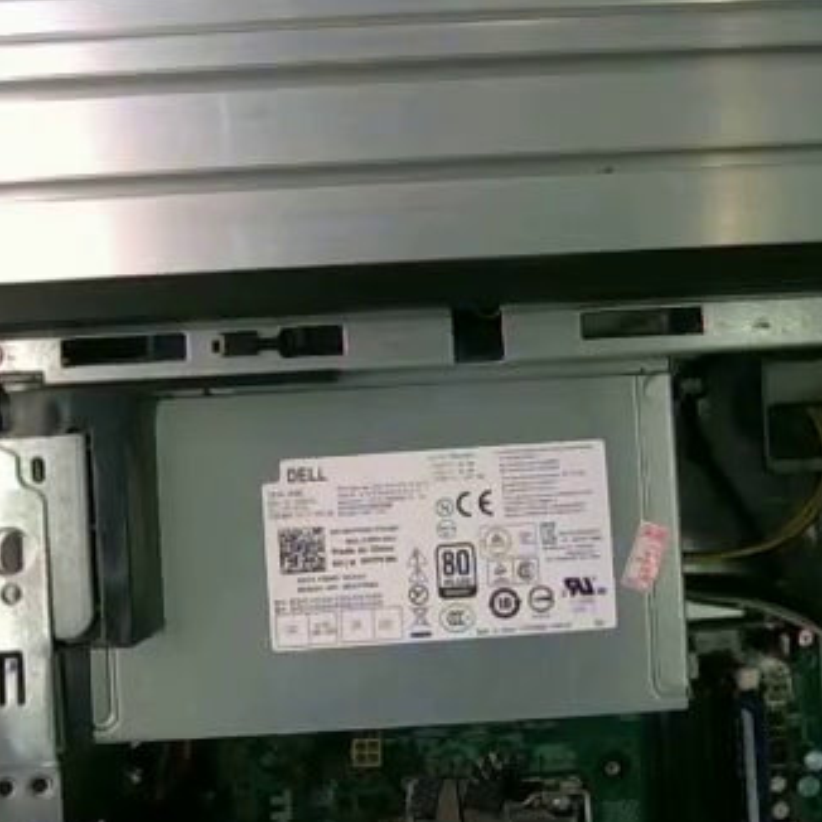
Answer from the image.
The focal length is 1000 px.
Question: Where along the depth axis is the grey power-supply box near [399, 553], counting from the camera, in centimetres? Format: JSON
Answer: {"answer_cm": 22.2}

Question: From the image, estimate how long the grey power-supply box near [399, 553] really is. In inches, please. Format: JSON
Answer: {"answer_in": 4.5}

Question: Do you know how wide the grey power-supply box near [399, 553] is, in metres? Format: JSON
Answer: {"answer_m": 0.077}

